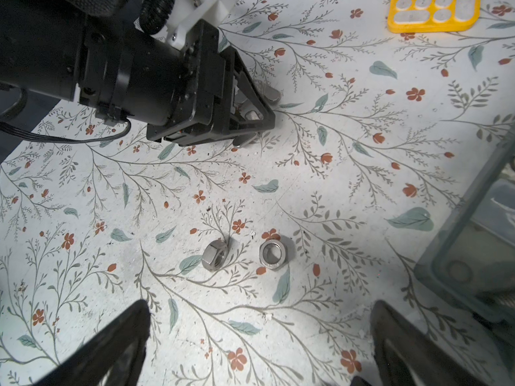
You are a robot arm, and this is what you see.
Q: What move in the plane at right angles to the fingers makes the tool tip face the yellow calculator head-on? I need it in centimeters.
A: Slide 18.6 centimeters right and 13.7 centimeters up.
Q: To center the gripper on the silver nut at [213, 257], go left or right?
A: The answer is left.
Q: fingertips to the yellow calculator, forward component along the approach axis only? I need it in centimeters.
A: I'd say 24.1 centimeters.
Q: Would the silver nut at [213, 257] remain out ahead of the end effector after it moves 5 centimeters forward?
A: yes
